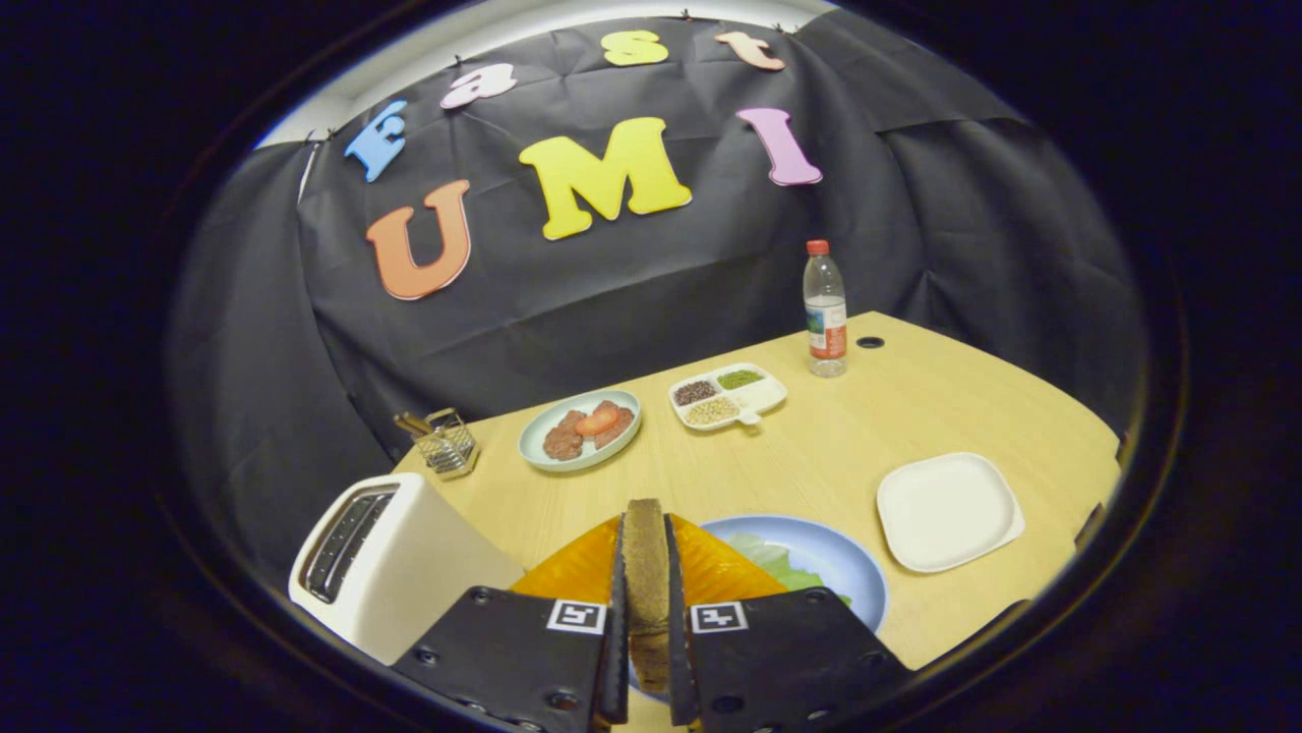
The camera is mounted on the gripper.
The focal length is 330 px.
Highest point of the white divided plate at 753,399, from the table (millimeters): 15
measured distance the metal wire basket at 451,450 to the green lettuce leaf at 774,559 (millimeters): 498
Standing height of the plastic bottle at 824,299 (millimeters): 230
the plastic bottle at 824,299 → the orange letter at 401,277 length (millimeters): 950
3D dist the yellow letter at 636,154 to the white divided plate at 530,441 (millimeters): 750
